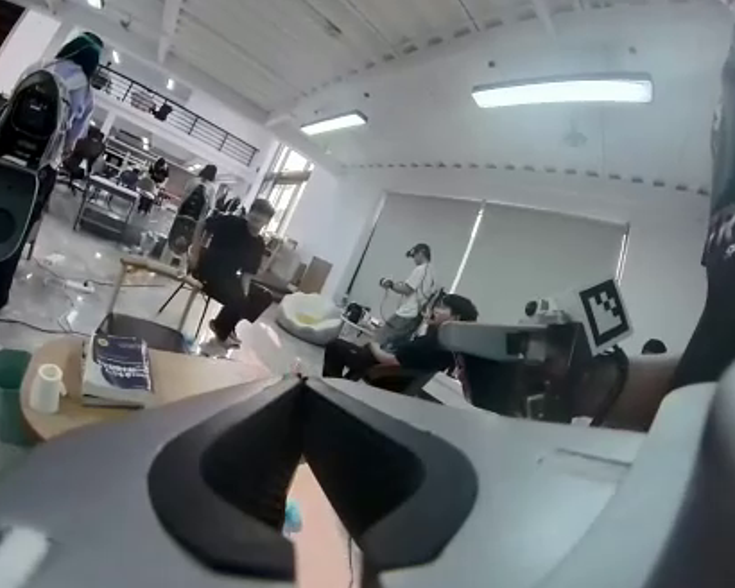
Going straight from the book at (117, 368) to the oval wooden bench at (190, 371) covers 0.33 metres.
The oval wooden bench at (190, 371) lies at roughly 0.85 metres from the camera.
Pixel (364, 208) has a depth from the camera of 4.72 metres.
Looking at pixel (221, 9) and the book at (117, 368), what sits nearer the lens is the book at (117, 368).
